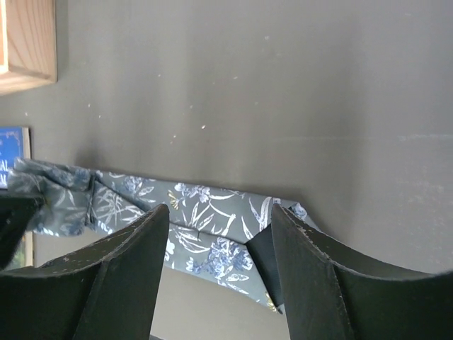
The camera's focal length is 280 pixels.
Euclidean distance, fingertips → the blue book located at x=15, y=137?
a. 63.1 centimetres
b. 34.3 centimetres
b.
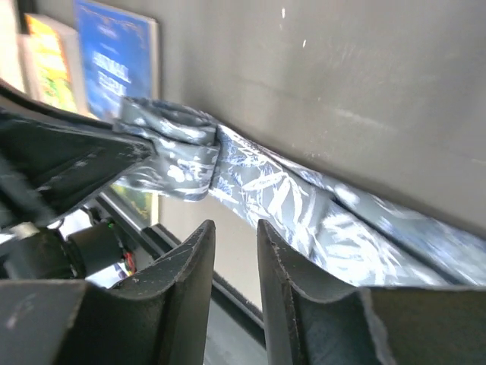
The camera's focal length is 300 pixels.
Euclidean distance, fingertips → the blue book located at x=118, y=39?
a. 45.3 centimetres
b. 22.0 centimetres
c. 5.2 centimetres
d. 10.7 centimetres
b.
